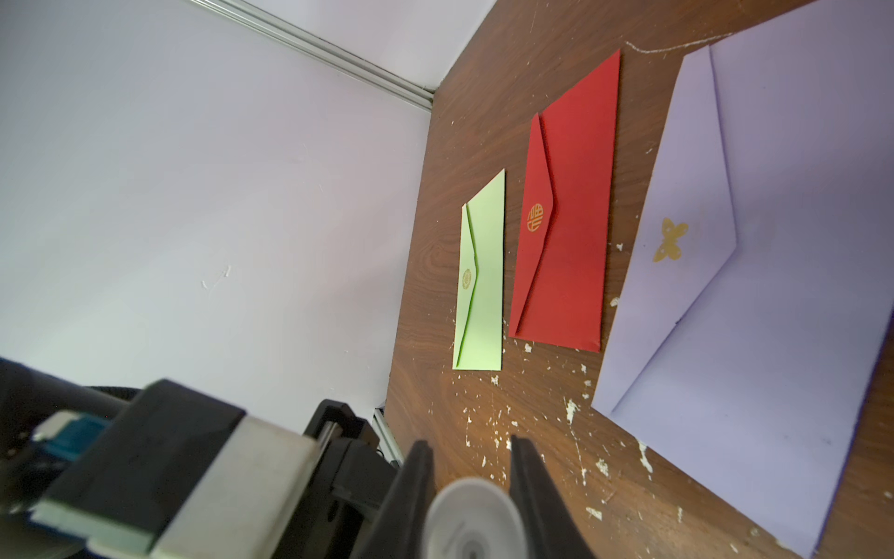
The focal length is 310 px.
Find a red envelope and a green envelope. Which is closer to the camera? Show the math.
Red envelope: at (563, 237), depth: about 30.2 cm
Green envelope: at (476, 338), depth: about 42.0 cm
Compare the depths: 30.2 < 42.0
Closer: red envelope
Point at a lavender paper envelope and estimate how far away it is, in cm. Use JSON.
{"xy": [749, 327], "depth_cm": 16.0}
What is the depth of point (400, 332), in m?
0.74
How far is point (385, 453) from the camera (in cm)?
66.2
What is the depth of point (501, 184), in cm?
42.5
